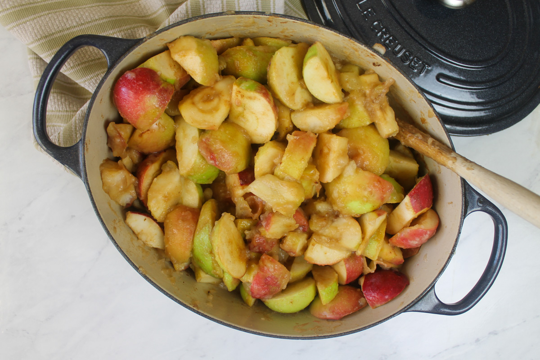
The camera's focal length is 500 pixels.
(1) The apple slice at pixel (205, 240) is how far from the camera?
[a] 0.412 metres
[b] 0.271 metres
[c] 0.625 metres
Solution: a
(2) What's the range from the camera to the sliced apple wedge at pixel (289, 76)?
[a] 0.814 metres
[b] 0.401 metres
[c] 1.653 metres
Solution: b
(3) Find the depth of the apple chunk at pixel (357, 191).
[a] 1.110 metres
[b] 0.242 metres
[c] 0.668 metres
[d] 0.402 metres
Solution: d
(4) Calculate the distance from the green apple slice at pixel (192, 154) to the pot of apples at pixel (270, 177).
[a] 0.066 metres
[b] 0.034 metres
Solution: a
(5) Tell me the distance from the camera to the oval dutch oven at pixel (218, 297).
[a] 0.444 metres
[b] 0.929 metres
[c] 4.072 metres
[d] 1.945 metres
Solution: a
